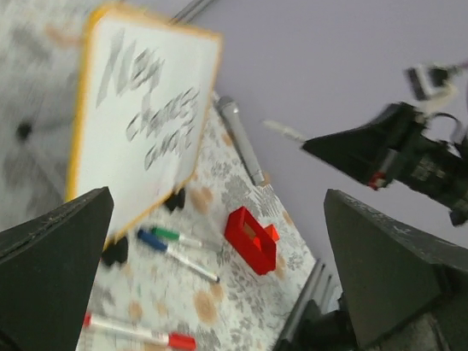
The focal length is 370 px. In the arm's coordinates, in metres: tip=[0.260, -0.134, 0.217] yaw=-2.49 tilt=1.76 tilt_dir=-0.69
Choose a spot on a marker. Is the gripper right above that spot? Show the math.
Marker: pixel (147, 237)
Spot straight below the gripper: left of the picture
Offset right in the picture ~ 0.110 m
Offset up in the picture ~ 0.184 m
Picture right, in the arm's axes = (cos(yaw), sin(yaw)) = (cos(-2.49), sin(-2.49)) = (-0.795, -0.606)
Picture up, in the arm's axes = (-sin(yaw), cos(yaw)) = (0.606, -0.795)
Move = offset right * picture right + offset up * picture up = 0.110 * (-0.795, -0.606) + 0.184 * (0.606, -0.795) = (0.024, -0.213) m
Target = tip + move = (0.260, -0.134) + (0.024, -0.213) = (0.284, -0.347) m
Distance to move = sqrt(0.024**2 + (-0.213)**2) = 0.214 m
Lined up (within 0.02 m)? 0.214 >= 0.02, so no
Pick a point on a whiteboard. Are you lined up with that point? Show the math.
Whiteboard: pixel (151, 58)
Spot straight below the gripper: left of the picture
Offset right in the picture ~ -0.029 m, after correcting for the viewing angle (in raw pixels, the point is right of the landing spot)
Offset up in the picture ~ 0.207 m
Picture right, in the arm's axes = (cos(yaw), sin(yaw)) = (cos(-2.49), sin(-2.49)) = (-0.795, -0.606)
Picture up, in the arm's axes = (-sin(yaw), cos(yaw)) = (0.606, -0.795)
Move = offset right * picture right + offset up * picture up = -0.029 * (-0.795, -0.606) + 0.207 * (0.606, -0.795) = (0.148, -0.147) m
Target = tip + move = (0.260, -0.134) + (0.148, -0.147) = (0.408, -0.281) m
Distance to move = sqrt(0.148**2 + (-0.147)**2) = 0.209 m
Lined up (within 0.02 m)? 0.209 >= 0.02, so no
